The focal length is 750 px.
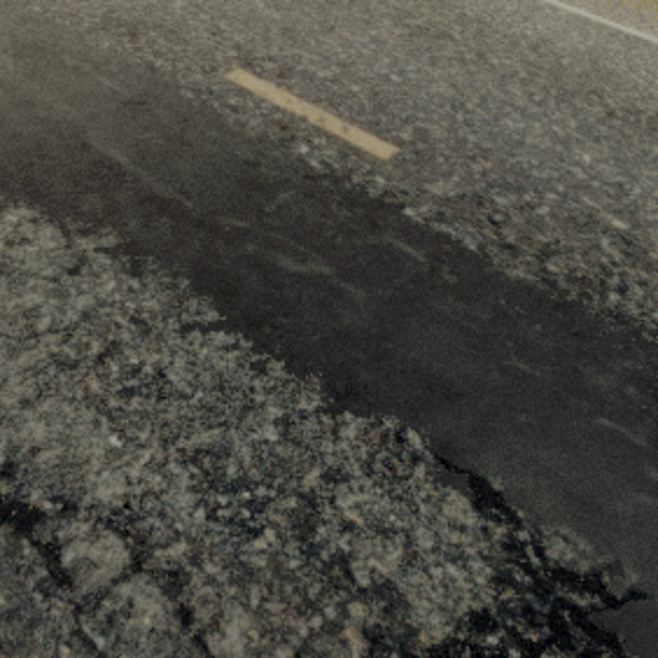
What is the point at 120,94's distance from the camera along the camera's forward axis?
204 inches

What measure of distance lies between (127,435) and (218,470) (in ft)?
1.48

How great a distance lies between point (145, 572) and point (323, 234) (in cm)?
203

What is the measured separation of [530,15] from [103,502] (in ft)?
19.3

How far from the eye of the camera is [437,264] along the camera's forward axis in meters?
4.33

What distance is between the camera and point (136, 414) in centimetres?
363

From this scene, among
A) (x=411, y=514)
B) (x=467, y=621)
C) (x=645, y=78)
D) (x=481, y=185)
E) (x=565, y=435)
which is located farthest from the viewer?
(x=645, y=78)

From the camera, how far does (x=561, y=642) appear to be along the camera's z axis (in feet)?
10.3

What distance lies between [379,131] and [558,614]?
3.21 meters

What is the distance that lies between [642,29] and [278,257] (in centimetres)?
538

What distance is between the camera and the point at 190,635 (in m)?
3.09

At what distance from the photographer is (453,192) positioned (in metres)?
4.77

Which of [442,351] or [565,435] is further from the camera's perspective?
[442,351]

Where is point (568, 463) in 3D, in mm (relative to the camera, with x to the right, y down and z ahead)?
(1105, 582, 3588)

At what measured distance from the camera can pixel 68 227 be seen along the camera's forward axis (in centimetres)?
433

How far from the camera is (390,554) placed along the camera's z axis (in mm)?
3301

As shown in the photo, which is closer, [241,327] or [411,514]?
[411,514]

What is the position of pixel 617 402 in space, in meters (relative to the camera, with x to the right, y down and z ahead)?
(1.44, 0.34, 3.82)

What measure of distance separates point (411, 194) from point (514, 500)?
2045 mm

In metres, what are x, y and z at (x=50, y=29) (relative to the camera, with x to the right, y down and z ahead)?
(-2.22, -2.39, 5.69)

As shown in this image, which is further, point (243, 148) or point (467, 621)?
point (243, 148)

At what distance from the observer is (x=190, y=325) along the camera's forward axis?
13.0 feet

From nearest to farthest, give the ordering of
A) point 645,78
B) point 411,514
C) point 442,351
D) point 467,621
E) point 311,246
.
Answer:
1. point 467,621
2. point 411,514
3. point 442,351
4. point 311,246
5. point 645,78
